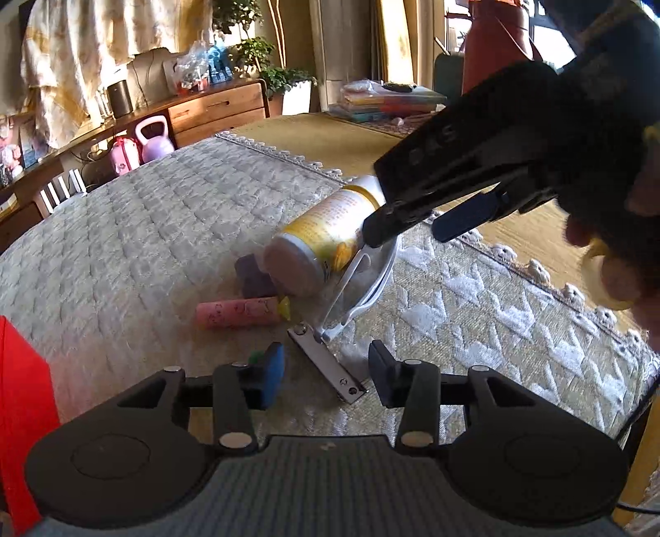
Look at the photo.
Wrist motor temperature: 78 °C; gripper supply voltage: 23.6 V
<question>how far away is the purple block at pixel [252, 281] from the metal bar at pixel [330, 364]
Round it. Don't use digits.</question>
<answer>Eight centimetres</answer>
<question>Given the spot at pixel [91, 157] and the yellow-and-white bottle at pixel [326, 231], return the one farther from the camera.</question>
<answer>The spot at pixel [91, 157]</answer>
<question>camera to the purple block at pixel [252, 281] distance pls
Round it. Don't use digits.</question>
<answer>Twenty-one centimetres</answer>
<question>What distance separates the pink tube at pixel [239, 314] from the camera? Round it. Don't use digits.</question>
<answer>Eighteen centimetres</answer>
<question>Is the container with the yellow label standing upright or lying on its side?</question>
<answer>It is lying on its side.</answer>
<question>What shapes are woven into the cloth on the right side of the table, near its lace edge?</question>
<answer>Star-like shapes</answer>
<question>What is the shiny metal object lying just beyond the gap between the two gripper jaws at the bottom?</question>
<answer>It looks like a metal nail clipper.</answer>
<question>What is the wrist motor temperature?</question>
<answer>78 °C</answer>
